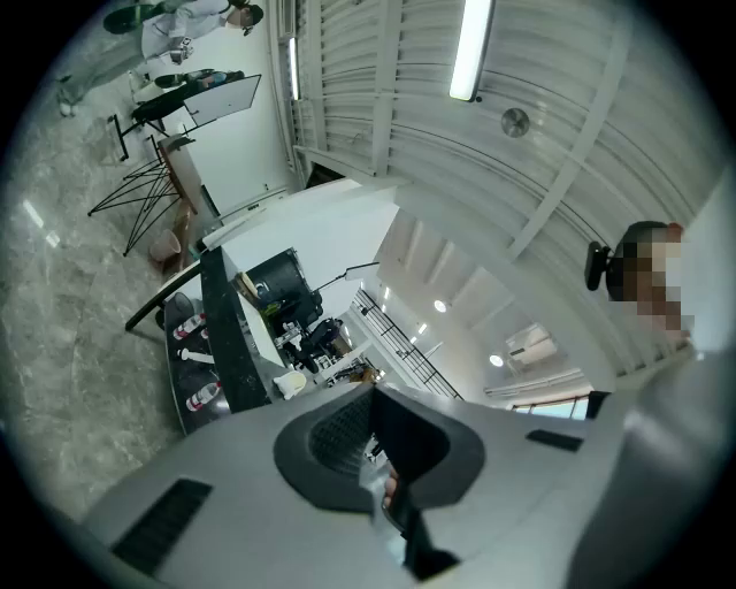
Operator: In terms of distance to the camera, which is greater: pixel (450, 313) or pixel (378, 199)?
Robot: Pixel (450, 313).
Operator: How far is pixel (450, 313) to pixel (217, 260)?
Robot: About 7.89m.
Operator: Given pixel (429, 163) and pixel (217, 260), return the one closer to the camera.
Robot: Pixel (217, 260).
